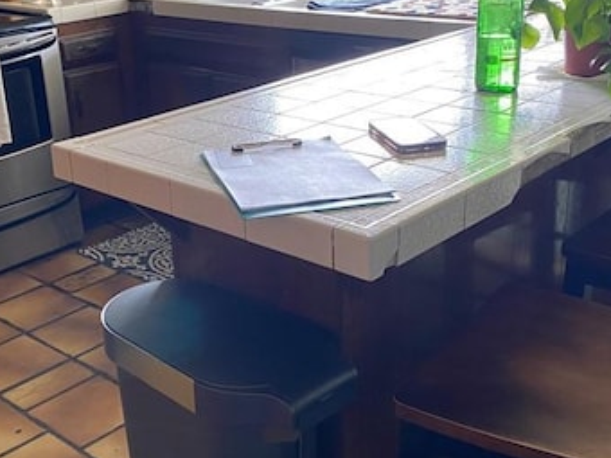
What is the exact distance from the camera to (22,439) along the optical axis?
2153 millimetres

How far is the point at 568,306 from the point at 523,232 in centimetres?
34

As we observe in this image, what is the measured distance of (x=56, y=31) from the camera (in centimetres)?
309

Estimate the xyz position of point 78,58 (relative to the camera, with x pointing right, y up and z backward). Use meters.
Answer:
(-0.86, 0.65, -3.21)

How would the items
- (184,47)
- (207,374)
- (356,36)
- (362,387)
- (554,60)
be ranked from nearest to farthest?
(207,374)
(362,387)
(554,60)
(356,36)
(184,47)

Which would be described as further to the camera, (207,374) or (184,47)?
(184,47)

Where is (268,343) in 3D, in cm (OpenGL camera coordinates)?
(-6, -17, -128)

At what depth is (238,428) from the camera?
4.06ft

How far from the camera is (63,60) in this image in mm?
3159

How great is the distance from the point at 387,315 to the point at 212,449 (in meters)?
0.36

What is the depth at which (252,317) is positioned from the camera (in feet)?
4.43

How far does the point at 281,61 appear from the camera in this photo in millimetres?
2931

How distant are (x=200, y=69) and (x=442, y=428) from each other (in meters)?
2.23

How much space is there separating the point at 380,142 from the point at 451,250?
309 mm

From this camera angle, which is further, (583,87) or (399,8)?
(399,8)

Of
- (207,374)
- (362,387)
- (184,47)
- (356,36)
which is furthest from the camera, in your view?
(184,47)

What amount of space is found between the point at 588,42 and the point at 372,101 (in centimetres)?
39

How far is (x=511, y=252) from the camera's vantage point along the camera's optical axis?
5.77ft

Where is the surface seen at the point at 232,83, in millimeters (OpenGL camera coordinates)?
(-264, 526, -3105)

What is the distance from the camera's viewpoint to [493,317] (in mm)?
1435

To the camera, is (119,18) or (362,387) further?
(119,18)

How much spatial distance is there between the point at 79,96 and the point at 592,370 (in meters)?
2.45

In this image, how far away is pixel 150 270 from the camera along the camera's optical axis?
305cm
